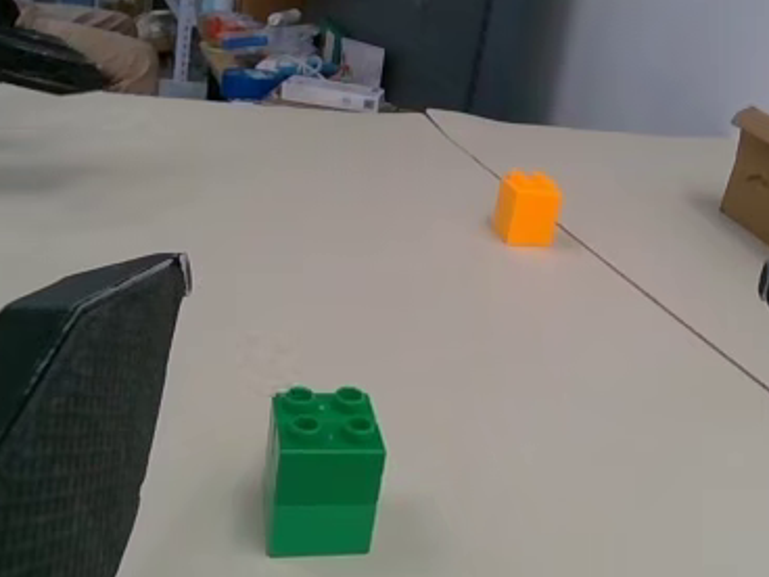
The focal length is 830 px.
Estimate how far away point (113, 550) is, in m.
0.076
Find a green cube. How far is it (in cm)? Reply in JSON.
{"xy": [327, 469], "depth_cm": 23.4}
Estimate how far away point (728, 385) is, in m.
0.383
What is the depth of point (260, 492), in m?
0.264
